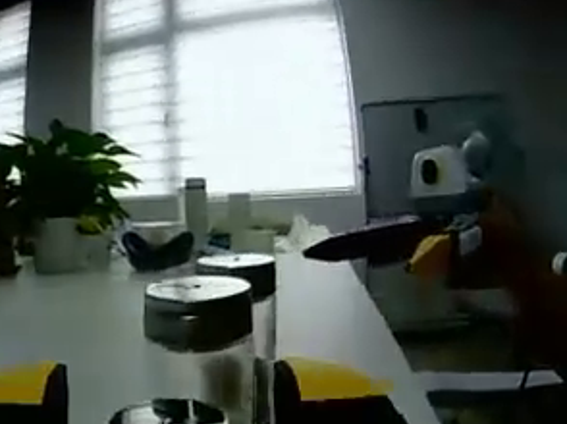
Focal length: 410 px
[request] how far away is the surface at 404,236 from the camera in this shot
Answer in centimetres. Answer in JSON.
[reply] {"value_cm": 40.1}
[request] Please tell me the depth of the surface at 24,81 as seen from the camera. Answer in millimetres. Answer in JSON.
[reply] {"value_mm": 2691}
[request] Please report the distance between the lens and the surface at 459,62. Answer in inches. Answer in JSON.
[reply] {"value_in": 88.0}
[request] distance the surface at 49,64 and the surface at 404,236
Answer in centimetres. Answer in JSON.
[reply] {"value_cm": 312.8}
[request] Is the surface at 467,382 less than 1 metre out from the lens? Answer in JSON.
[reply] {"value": true}
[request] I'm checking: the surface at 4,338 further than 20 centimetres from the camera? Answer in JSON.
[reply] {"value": true}
